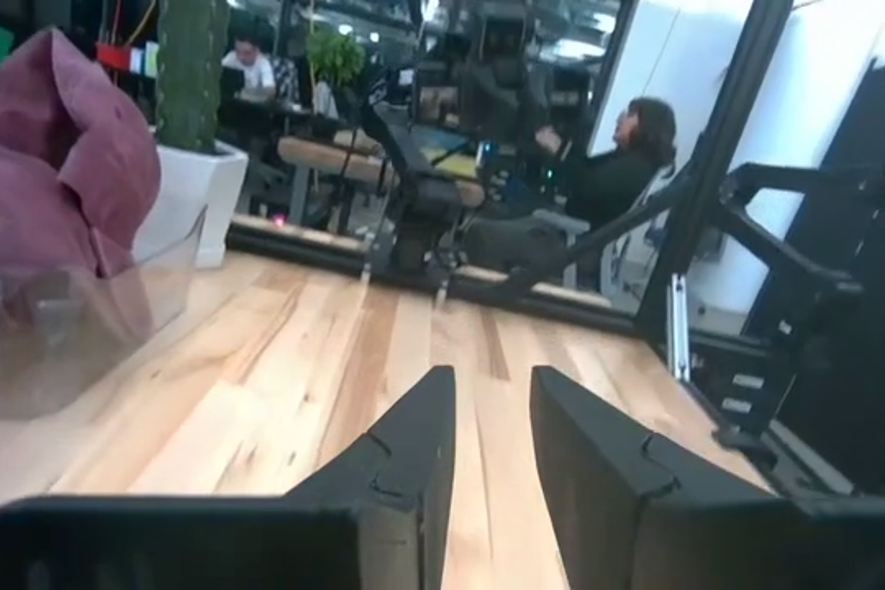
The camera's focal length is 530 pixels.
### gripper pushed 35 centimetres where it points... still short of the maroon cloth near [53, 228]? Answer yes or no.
no

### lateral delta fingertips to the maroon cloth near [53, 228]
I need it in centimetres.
left by 25.1 centimetres

